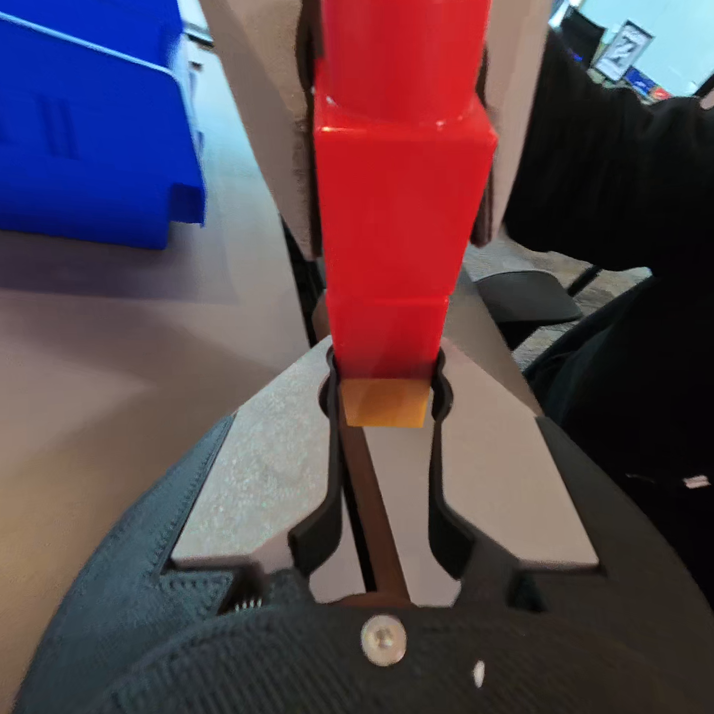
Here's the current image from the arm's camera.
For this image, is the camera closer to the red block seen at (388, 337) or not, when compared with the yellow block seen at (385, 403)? Yes
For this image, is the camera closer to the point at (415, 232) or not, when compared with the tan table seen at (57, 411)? Yes
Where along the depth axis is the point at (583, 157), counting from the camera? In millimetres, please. 291 millimetres.
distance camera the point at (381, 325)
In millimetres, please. Roughly 98 millimetres from the viewpoint.
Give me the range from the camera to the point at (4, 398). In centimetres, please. The camera is 16.6 centimetres from the point at (4, 398).
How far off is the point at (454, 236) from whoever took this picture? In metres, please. 0.077 metres.
